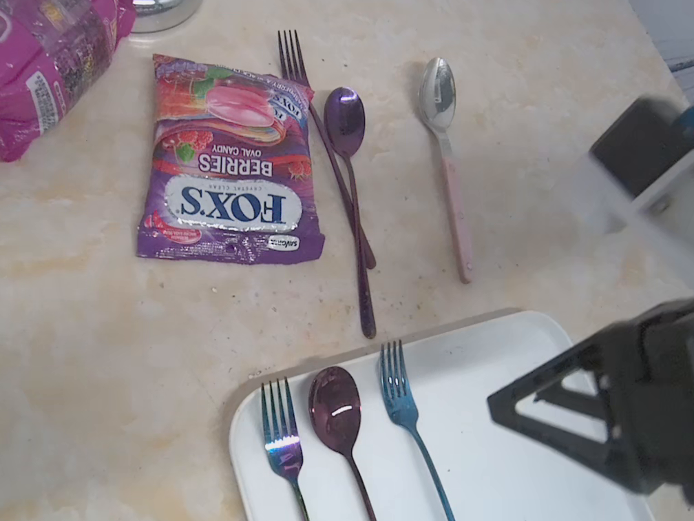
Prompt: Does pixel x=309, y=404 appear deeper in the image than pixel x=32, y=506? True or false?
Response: True.

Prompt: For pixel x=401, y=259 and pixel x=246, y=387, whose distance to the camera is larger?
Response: pixel x=401, y=259

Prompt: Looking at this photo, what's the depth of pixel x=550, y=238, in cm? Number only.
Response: 49.0

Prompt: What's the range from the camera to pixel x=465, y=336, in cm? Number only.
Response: 39.1

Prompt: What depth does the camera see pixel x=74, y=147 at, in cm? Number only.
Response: 30.3

